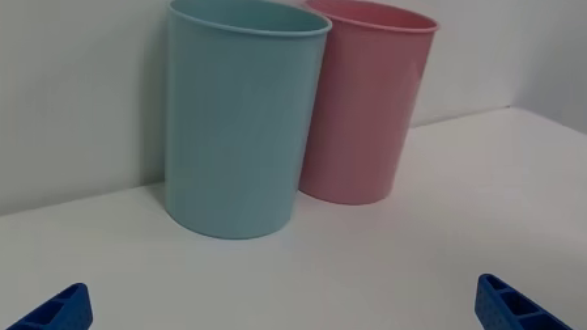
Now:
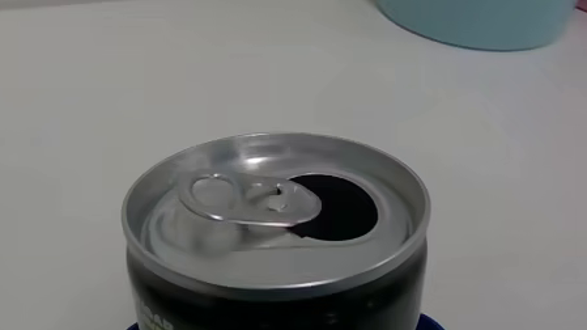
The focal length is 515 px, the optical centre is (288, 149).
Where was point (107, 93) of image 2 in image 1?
out of view
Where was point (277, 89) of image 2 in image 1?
[94, 298]
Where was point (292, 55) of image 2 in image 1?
[103, 265]
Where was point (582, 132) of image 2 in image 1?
[295, 299]
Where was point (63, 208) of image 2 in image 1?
out of view
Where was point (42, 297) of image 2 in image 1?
out of view
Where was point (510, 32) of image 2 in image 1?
[254, 227]
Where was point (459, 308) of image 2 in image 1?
out of view
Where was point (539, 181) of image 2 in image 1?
out of view
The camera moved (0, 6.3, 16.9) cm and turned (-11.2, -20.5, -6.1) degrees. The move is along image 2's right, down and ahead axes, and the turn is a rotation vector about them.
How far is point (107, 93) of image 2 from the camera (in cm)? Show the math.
In image 1: out of view, so can't triangulate
Depth by eye ~ 30.3 cm
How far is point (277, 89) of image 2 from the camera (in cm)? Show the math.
In image 1: (94, 298)
Lens distortion: small
With the camera's turn undone = (94, 298) rotated by (11.2, 20.5, 6.1) degrees = (282, 177)
Disparity in y = 177 - 89 = 88 px
Pixels from centre = 177 - 149 = 28 px
Depth = (focal length * move down - pixels from centre * move ahead) / disparity = (515 * 6.3 - 28 * 16.9) / 88 = (3244.5 - 473.2) / 88 = 2771.3 / 88 = 31.5 cm
